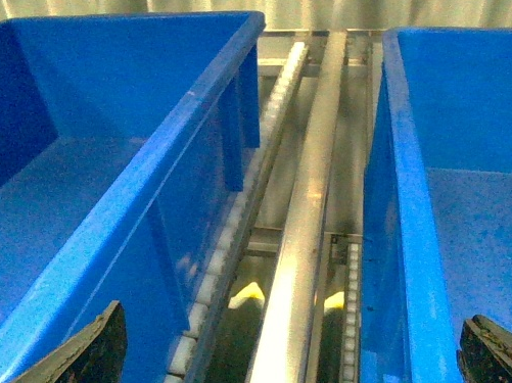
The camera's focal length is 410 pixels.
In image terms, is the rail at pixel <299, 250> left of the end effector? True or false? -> false
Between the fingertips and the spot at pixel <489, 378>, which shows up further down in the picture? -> The spot at pixel <489, 378> is further down in the picture.
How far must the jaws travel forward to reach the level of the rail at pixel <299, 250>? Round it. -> 0.25 m more.
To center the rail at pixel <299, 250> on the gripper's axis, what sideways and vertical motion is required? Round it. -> You'd move 0.03 m to the right and 0.13 m down.
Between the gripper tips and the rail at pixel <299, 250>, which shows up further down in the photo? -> The gripper tips are further down in the photo.
